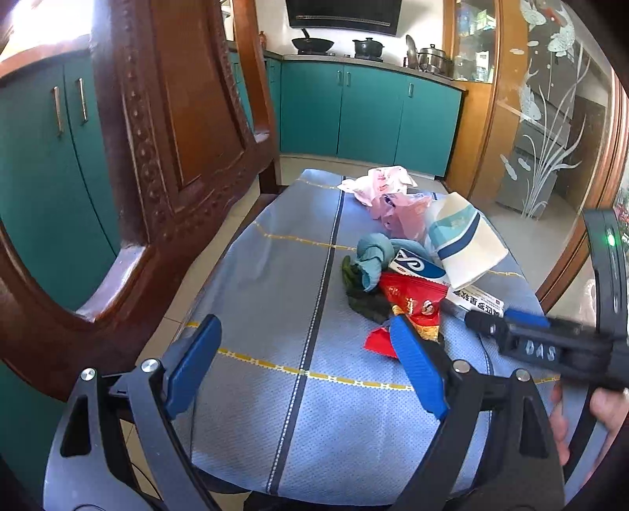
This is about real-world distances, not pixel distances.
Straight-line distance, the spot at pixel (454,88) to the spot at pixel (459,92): 0.049 m.
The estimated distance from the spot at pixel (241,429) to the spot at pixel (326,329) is 0.106 m.
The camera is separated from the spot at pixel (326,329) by 0.196 m.
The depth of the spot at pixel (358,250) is 0.234 m.
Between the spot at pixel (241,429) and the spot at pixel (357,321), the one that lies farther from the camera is the spot at pixel (357,321).
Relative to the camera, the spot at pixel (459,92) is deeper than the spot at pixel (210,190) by 0.923 m.
